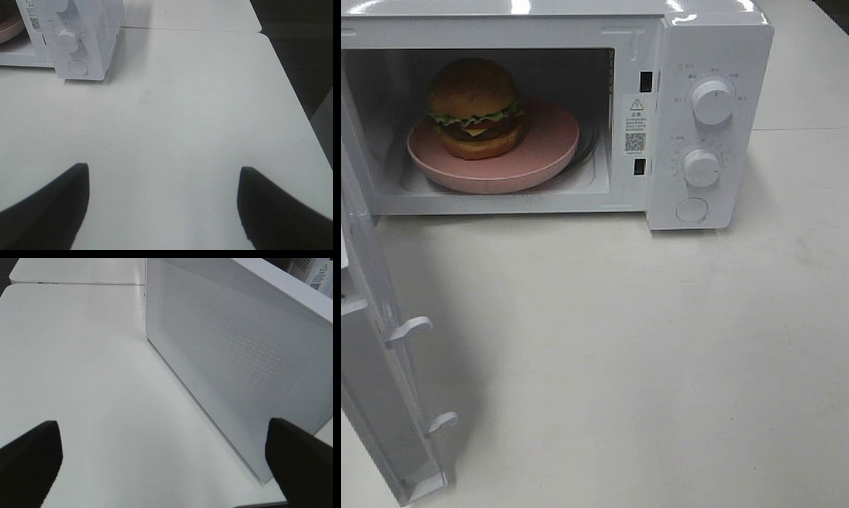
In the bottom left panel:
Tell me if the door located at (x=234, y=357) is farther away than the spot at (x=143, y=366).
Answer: nope
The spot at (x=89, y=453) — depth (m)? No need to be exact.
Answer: 0.37 m or so.
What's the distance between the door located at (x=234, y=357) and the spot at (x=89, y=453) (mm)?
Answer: approx 240 mm
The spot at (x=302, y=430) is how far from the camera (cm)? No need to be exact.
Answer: Estimated at 10 cm.
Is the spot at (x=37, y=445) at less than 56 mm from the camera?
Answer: nope
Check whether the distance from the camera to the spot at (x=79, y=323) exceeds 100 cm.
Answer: nope
